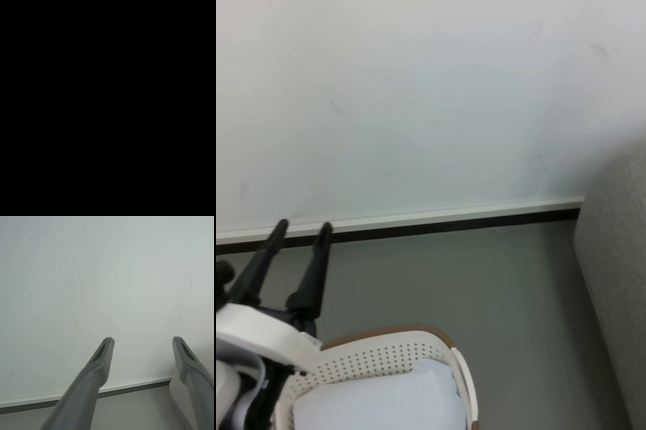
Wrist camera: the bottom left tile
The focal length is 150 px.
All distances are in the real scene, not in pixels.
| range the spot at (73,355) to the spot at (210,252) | 646 mm |
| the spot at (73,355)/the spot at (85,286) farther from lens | the spot at (73,355) |
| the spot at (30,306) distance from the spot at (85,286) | 163 mm |
